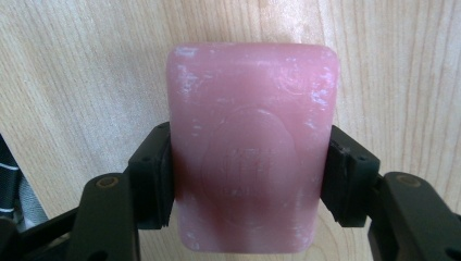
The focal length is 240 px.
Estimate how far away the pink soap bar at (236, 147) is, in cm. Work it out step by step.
Physical size ≈ 5.3 cm
Edge pixels: (172, 147), (327, 149)
Size in pixels = √((327 - 172)² + (149 - 147)²) = 155 px
Depth = focal length × physical size / size in pixels = 240 × 5.3 / 155 = 8.2 cm
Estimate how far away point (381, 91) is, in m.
0.100
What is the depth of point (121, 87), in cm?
9.8
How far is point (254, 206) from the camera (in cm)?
8.4
